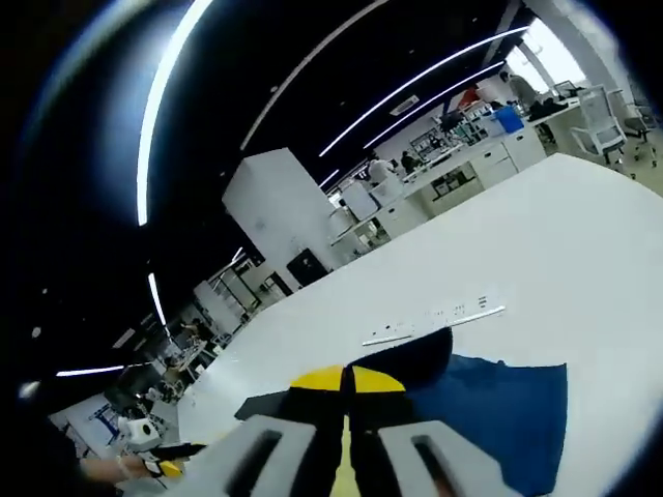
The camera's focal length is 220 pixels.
Q1. is the point at (466, 158) more distant from the lens than the blue cloth seen at (497, 409)
(yes/no)
A1. yes

Q2. Which is farther out, the thin white strip seen at (435, 323) or the point at (403, 220)?
A2. point at (403, 220)

Q3. Distance of the point at (391, 421) from the lens, in metres? No need to be exact. Digits only.
A3. 0.06

Q4. Report the depth value at the point at (315, 367). Report lengths in metres. No need to be exact. Digits only.
A4. 0.48

